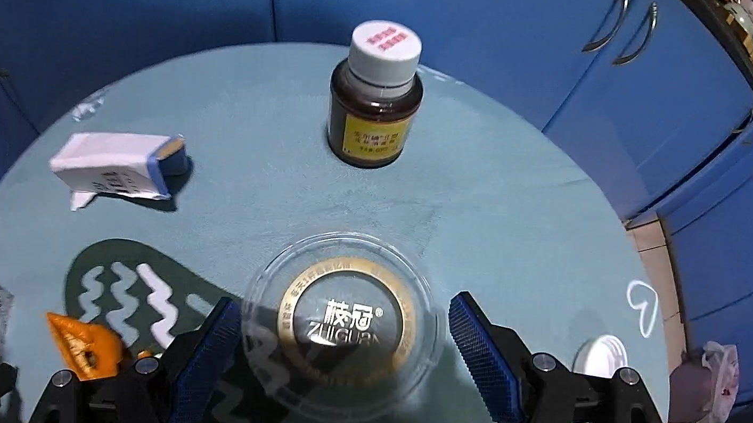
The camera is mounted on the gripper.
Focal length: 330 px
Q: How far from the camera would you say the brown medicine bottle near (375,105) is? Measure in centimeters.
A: 13.0
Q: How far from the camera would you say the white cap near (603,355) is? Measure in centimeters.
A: 12.0
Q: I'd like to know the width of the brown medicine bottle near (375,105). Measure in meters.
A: 0.040
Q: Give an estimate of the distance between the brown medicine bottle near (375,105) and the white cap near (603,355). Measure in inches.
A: 6.8
